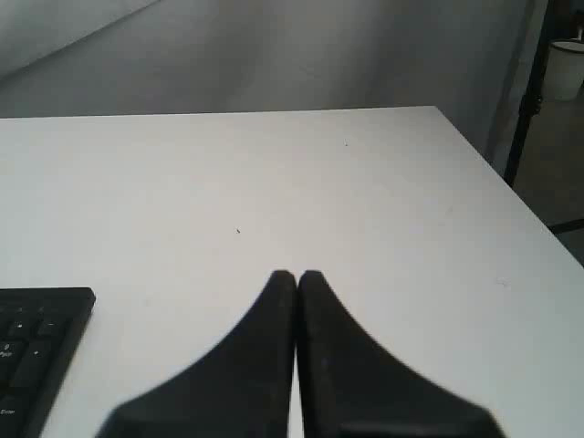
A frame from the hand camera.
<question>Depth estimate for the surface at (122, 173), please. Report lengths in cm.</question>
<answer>It's 47.4 cm away.</answer>
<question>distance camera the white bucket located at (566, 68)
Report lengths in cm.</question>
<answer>The depth is 201.1 cm.</answer>
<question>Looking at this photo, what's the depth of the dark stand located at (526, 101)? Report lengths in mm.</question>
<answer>Roughly 799 mm from the viewpoint.</answer>
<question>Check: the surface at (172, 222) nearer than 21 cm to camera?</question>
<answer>Nope.</answer>
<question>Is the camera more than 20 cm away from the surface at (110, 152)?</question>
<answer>Yep.</answer>
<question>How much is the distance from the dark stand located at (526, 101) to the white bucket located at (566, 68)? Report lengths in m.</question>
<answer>That's roughly 1.512 m.</answer>
